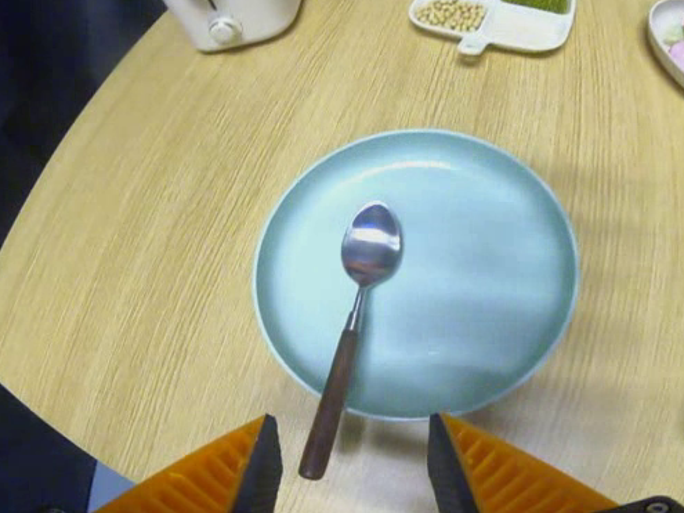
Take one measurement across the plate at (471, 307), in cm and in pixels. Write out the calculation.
Real size ≈ 21.2 cm
Opposite edges: (254, 274), (578, 274)
Size in the image = 578 − 254 = 324 px
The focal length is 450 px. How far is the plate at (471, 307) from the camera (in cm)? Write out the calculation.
Distance from the camera = focal length × real size / size in the image = 450 × 21.2 / 324 = 29.4 cm
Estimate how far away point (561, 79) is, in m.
0.350
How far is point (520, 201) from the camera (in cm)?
29.3
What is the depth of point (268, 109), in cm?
41.2
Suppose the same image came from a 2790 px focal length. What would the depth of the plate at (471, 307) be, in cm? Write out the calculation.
Distance from the camera = focal length × real size / size in the image = 2790 × 21.2 / 324 = 182.6 cm
